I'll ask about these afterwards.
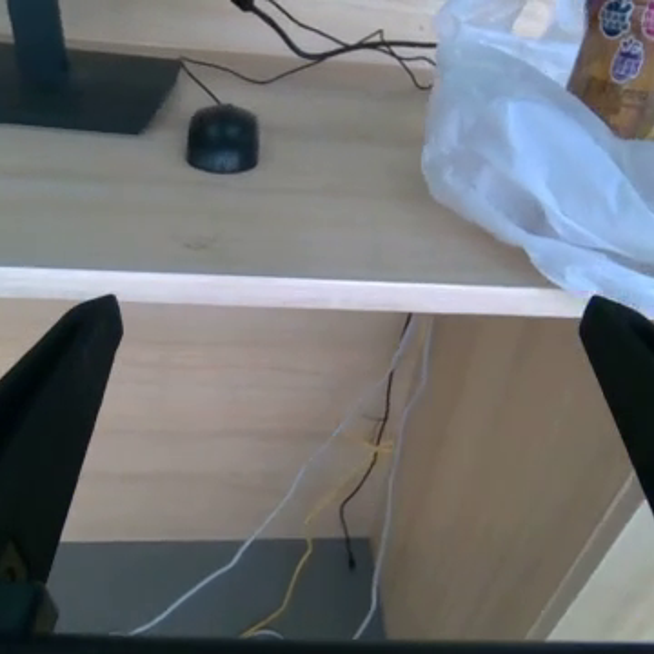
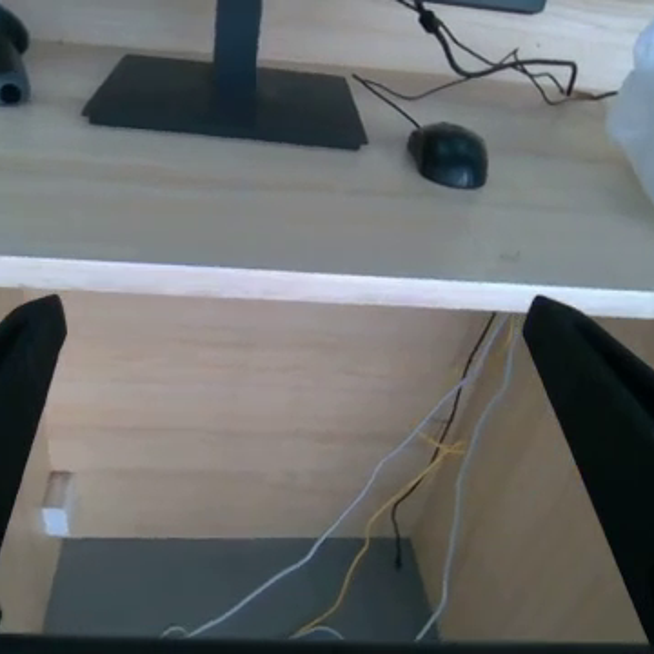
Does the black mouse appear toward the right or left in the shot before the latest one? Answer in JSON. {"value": "left"}
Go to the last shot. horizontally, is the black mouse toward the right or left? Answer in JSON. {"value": "right"}
